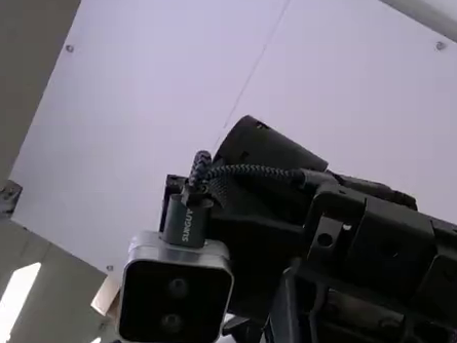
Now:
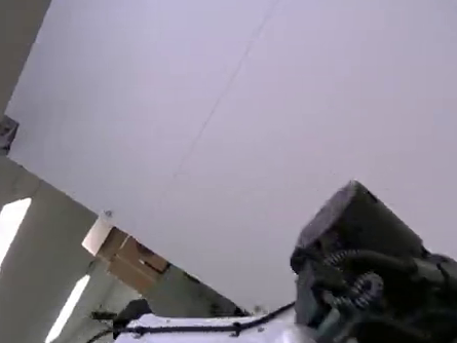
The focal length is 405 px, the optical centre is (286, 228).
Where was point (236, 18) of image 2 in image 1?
[224, 73]
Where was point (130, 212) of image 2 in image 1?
hidden
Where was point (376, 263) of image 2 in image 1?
moved
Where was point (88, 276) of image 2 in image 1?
[99, 339]
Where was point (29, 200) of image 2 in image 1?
[38, 265]
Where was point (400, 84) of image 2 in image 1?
[386, 121]
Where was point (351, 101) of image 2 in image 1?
[341, 140]
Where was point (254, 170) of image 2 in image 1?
hidden
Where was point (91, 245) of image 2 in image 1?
[101, 305]
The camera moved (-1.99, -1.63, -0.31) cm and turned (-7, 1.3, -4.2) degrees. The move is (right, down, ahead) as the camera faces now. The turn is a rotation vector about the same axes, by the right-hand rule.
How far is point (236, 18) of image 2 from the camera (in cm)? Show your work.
Match in image 1: (224, 73)
Lens distortion: small
With the camera's turn undone = (224, 73) rotated by (7, -1.3, 4.2) degrees = (225, 8)
Disparity in x = 225 − 236 = -11 px
Pixels from centre = 225 − 286 = -61 px
Depth = (focal length × move right − pixels from centre × move ahead) ÷ disparity = (405 × (-1.99) − (-61) × (-0.31)) ÷ (-11) = (-805.95 − 18.91) ÷ (-11) = -824.86 ÷ (-11) = 75.0 cm
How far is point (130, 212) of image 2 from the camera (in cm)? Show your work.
Match in image 1: hidden, so can't triangulate
Depth by eye ≈ 87.6 cm
